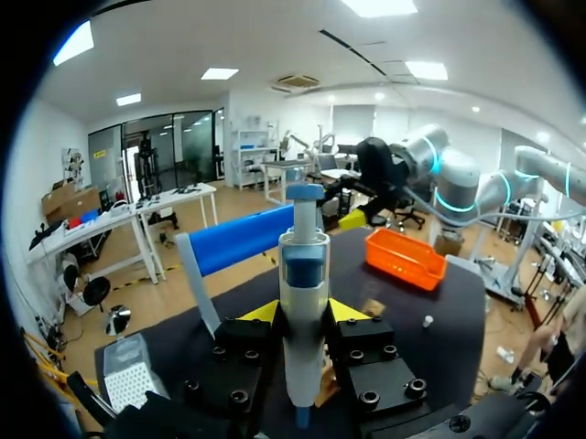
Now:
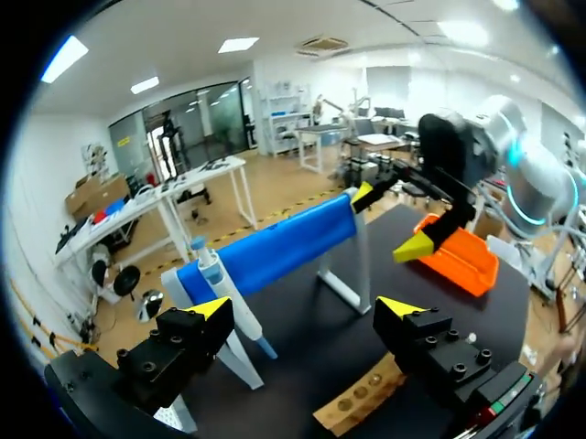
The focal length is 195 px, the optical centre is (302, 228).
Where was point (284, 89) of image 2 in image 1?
[254, 123]
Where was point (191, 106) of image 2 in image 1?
[166, 130]
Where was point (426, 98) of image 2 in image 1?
[387, 135]
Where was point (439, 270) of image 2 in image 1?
[391, 271]
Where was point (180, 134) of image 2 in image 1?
[155, 156]
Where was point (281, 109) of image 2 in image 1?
[250, 142]
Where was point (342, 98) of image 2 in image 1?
[308, 135]
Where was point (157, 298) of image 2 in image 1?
[125, 314]
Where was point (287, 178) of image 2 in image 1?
[252, 210]
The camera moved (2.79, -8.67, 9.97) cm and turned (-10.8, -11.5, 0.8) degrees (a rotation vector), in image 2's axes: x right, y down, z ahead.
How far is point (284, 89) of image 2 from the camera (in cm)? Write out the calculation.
Same point in image 1: (254, 123)
Lens distortion: too large to triangulate
Depth: about 363.5 cm
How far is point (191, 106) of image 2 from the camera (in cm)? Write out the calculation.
Same point in image 1: (166, 130)
Lens distortion: too large to triangulate
Depth: about 386.6 cm
